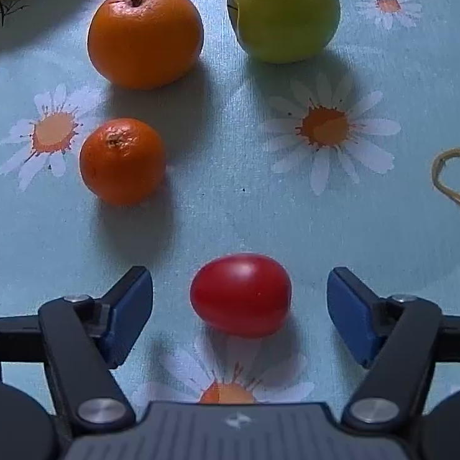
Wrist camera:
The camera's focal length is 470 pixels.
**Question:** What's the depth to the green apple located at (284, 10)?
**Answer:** about 7.9in

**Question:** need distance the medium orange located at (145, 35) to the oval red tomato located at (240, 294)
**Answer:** about 5.0in

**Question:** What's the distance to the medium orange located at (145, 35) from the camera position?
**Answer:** about 7.9in

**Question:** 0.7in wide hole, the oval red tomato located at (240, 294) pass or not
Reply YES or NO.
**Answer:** NO

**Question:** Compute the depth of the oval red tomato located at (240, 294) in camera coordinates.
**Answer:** about 5.1in

